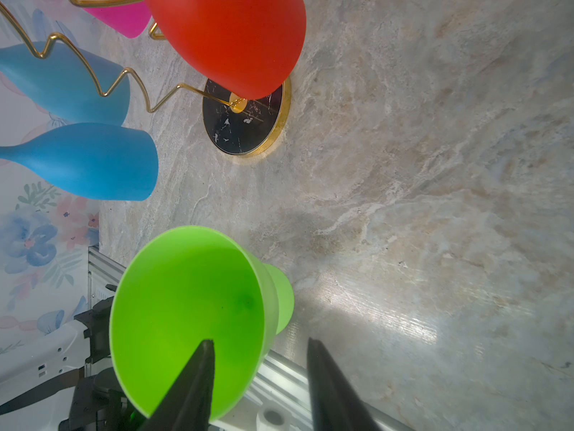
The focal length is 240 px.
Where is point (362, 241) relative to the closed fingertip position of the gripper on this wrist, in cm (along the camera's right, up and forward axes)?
(10.5, 2.0, 22.4)

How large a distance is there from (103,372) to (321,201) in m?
0.342

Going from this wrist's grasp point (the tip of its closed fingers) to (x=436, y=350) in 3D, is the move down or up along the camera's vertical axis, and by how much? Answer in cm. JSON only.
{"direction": "down", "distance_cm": 9.1}

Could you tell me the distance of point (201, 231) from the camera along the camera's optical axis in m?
0.132

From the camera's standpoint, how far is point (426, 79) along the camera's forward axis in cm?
27.6

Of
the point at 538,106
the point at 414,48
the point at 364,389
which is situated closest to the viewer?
the point at 538,106

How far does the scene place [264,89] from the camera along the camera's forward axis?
0.194 m

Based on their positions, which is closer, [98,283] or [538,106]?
[538,106]

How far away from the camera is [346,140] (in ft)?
1.036

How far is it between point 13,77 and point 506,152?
0.491 meters

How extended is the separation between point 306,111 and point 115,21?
0.795ft

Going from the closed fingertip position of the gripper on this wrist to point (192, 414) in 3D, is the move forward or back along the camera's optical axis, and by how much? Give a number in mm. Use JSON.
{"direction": "back", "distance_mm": 30}

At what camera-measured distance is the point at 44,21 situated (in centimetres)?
49.5

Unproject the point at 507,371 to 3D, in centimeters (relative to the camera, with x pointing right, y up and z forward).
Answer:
(21.6, -14.4, 26.7)

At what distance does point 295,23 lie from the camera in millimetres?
171

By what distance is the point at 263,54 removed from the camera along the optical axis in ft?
0.536

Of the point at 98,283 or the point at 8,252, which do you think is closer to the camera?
the point at 8,252

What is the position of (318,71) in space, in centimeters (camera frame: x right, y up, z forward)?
(3.9, 17.7, 32.4)

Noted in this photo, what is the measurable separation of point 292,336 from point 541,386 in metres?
0.259

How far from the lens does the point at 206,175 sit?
42.7cm

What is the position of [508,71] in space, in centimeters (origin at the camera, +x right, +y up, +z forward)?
(20.2, 12.5, 24.9)

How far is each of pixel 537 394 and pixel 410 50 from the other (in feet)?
1.126

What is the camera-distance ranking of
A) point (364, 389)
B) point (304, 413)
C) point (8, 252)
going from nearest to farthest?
point (364, 389)
point (304, 413)
point (8, 252)

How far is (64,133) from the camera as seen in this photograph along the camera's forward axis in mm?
207

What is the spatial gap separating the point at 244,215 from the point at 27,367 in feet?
1.239

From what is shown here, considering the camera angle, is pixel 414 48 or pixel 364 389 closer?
pixel 414 48

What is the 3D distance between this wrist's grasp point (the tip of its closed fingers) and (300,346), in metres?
0.306
